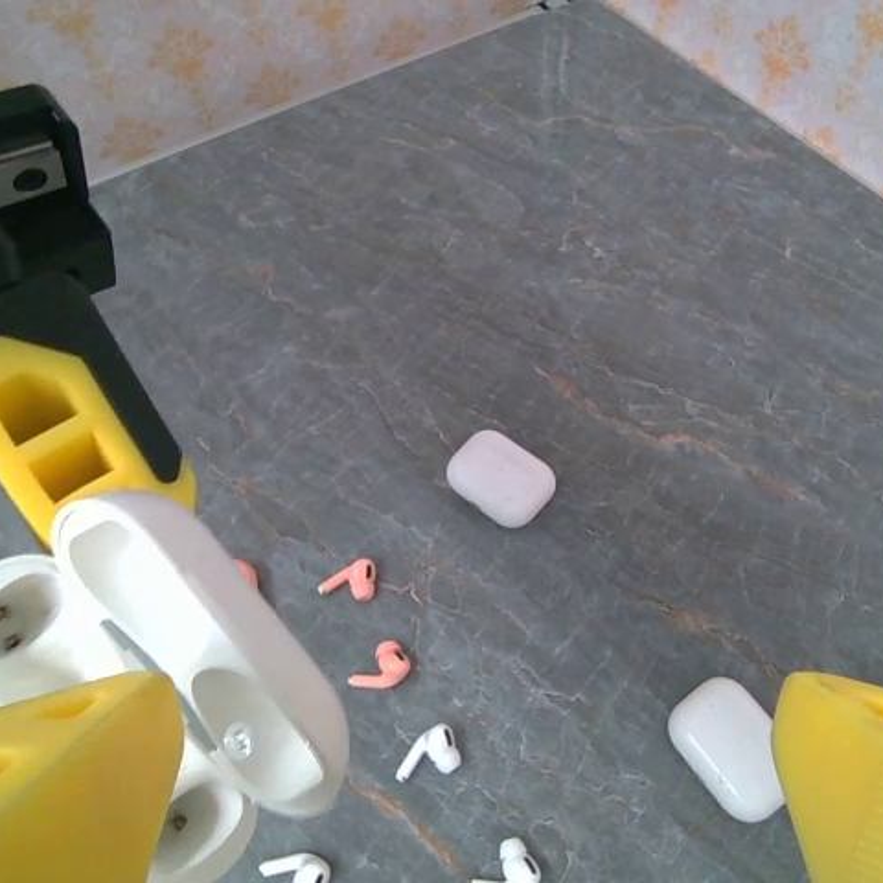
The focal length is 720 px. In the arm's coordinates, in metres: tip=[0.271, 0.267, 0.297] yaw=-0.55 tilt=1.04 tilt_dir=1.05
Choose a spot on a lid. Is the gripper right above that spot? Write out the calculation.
Lid: pixel (201, 644)
Where the gripper would land: (498, 848)
Gap right in the picture ≈ -0.041 m
Gap up in the picture ≈ 0.010 m
Picture right, in the arm's axes = (cos(yaw), sin(yaw)) = (cos(-0.55), sin(-0.55)) = (0.853, -0.523)
Picture up, in the arm's axes = (-sin(yaw), cos(yaw)) = (0.523, 0.853)
Move = gap right · picture right + gap up · picture up = -0.041 · (0.853, -0.523) + 0.010 · (0.523, 0.853) = (-0.030, 0.030) m
New position = tip + move = (0.271, 0.267) + (-0.030, 0.030) = (0.241, 0.297) m
Length of the move = √((-0.030)² + 0.030²) = 0.042 m
Lined up (within 0.02 m)? 0.042 ≥ 0.02, so no
